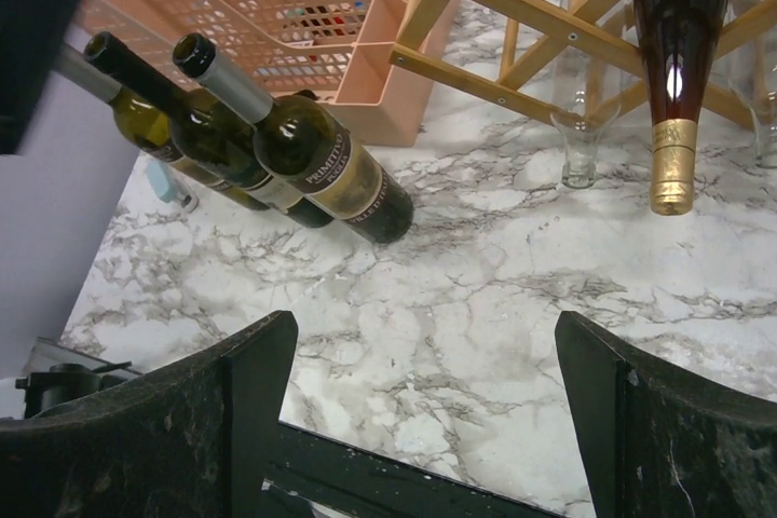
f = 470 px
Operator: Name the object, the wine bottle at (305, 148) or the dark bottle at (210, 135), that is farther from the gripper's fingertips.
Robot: the dark bottle
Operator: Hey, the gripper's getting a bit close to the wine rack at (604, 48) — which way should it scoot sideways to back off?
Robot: left
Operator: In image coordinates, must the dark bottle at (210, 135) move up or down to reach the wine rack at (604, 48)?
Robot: up
